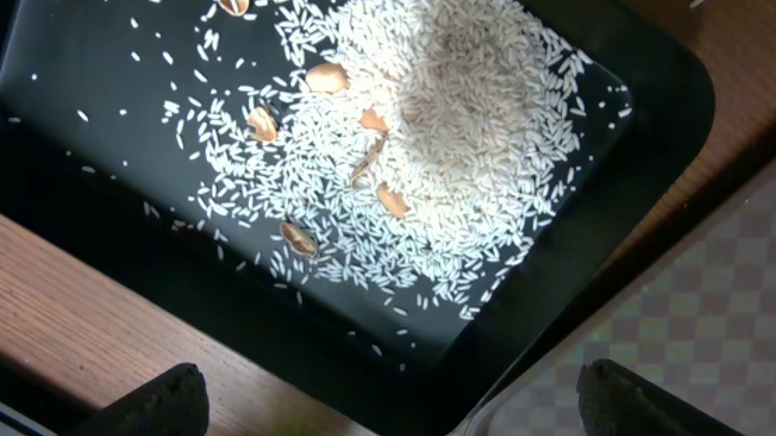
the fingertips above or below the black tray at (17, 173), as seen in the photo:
below
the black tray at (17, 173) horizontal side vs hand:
left
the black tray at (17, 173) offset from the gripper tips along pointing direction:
11.8 centimeters
